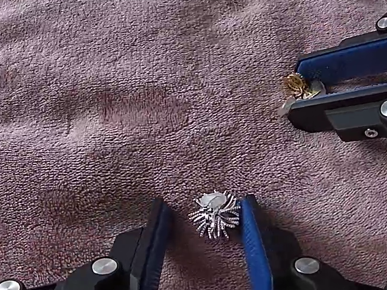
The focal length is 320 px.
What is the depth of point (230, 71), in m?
0.14
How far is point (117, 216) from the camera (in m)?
0.11
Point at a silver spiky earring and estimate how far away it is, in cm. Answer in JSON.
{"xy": [215, 216], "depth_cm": 11.3}
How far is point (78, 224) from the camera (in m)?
0.11
